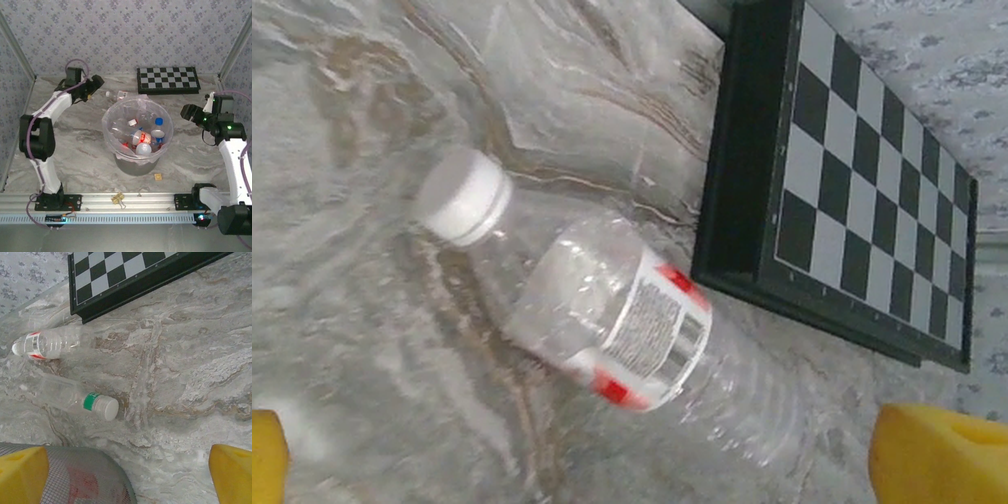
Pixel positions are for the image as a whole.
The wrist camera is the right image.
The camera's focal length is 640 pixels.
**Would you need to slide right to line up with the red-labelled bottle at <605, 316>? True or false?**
true

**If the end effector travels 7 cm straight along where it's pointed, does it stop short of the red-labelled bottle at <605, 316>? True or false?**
true

